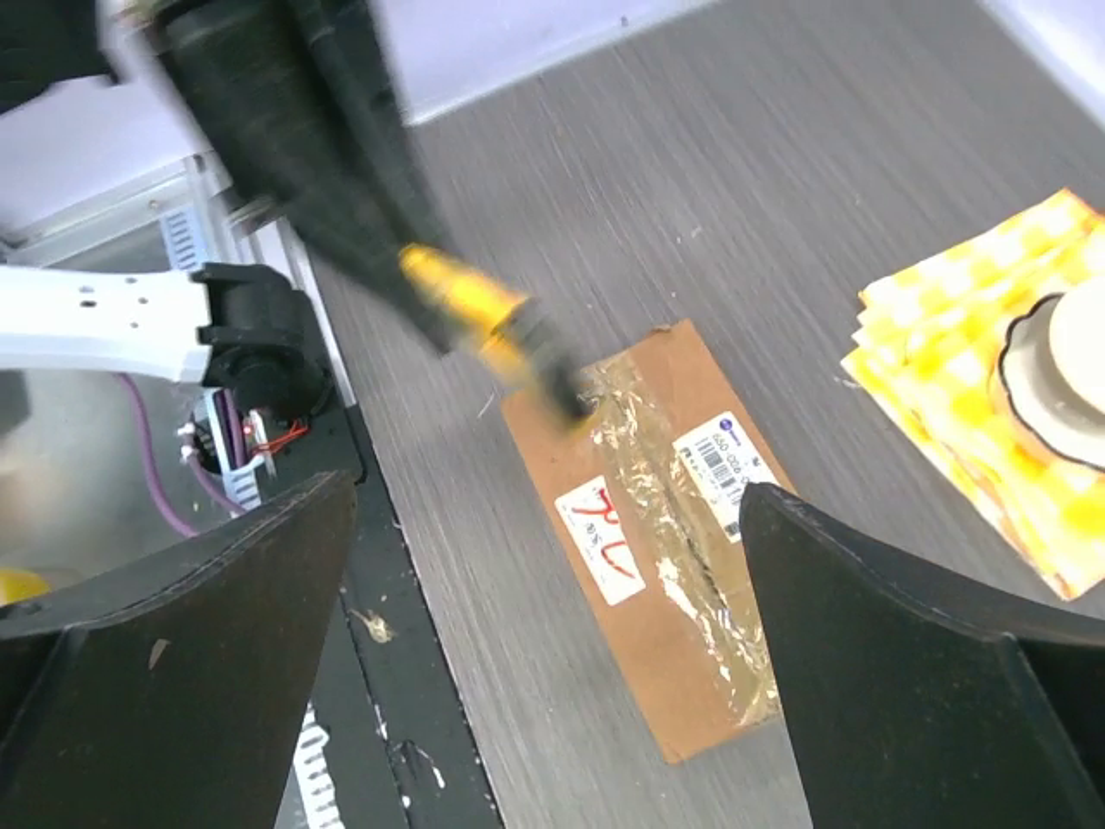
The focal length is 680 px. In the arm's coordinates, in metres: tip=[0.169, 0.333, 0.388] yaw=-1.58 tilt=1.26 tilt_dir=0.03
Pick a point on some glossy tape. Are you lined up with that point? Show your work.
Glossy tape: pixel (665, 493)
Spot straight below the gripper: (600, 619)
Gap right in the image ≈ 0.042 m
Gap up in the image ≈ 0.077 m
Image right, in the arm's axes = (cos(yaw), sin(yaw)) = (cos(-1.58), sin(-1.58)) = (-0.009, -1.000)
Image up, in the arm's axes = (-sin(yaw), cos(yaw)) = (1.000, -0.009)
Move = gap right * image right + gap up * image up = 0.042 * (-0.009, -1.000) + 0.077 * (1.000, -0.009) = (0.077, -0.043) m
Goal = tip + move = (0.169, 0.333) + (0.077, -0.043) = (0.246, 0.290) m
Distance to move = sqrt(0.077^2 + (-0.043)^2) = 0.088 m
Lined up (within 0.02 m)? 0.088 >= 0.02, so no
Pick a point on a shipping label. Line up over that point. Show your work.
Shipping label: pixel (722, 453)
Spot straight below the gripper: (600, 619)
Gap right in the image ≈ 0.080 m
Gap up in the image ≈ 0.103 m
Image right, in the arm's axes = (cos(yaw), sin(yaw)) = (cos(-1.58), sin(-1.58)) = (-0.009, -1.000)
Image up, in the arm's axes = (-sin(yaw), cos(yaw)) = (1.000, -0.009)
Move = gap right * image right + gap up * image up = 0.080 * (-0.009, -1.000) + 0.103 * (1.000, -0.009) = (0.102, -0.081) m
Goal = tip + move = (0.169, 0.333) + (0.102, -0.081) = (0.271, 0.252) m
Distance to move = sqrt(0.102^2 + (-0.081)^2) = 0.130 m
Already lined up (within 0.02 m)? 0.130 >= 0.02, so no
